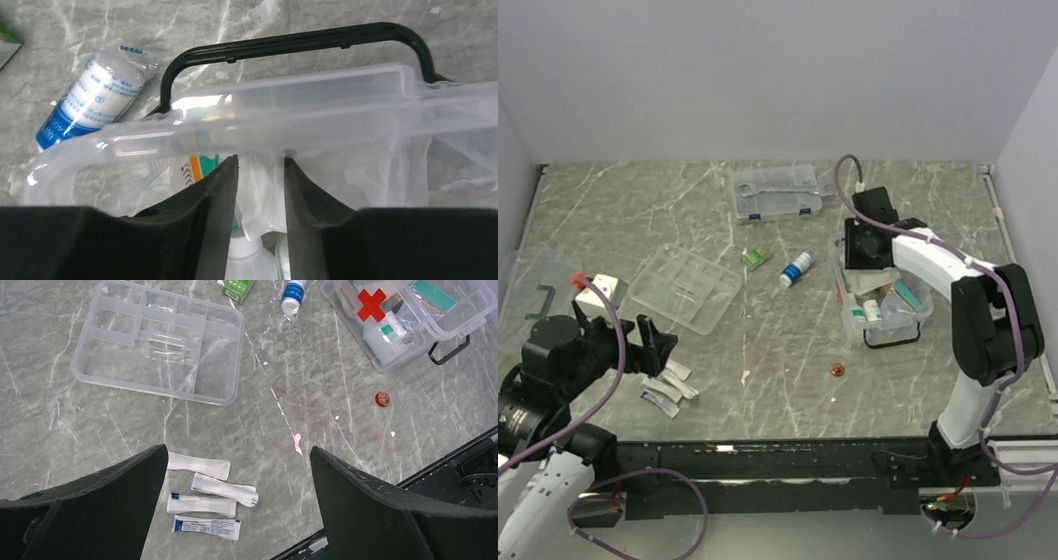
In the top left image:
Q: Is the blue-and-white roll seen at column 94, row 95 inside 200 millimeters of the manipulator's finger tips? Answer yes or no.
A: yes
